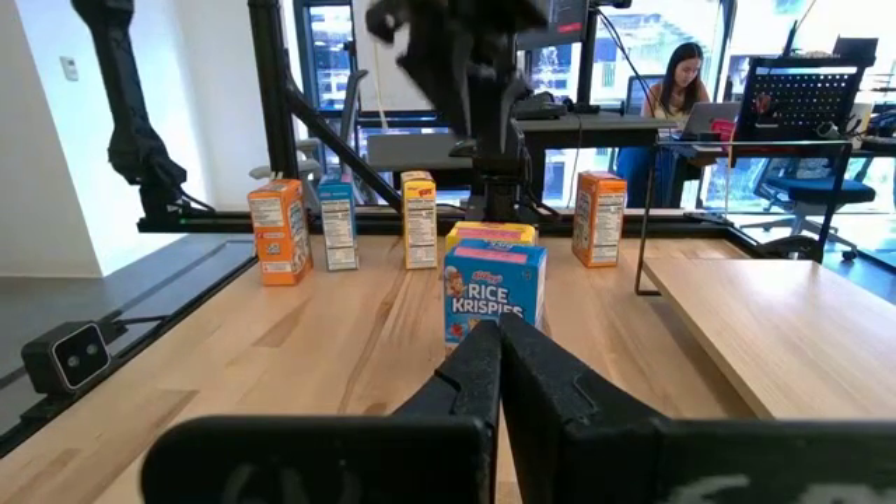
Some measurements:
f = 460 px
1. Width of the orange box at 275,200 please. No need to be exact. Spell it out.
seven centimetres
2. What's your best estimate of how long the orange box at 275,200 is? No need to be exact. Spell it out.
thirteen centimetres
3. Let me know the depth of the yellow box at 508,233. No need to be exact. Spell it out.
thirty-nine centimetres
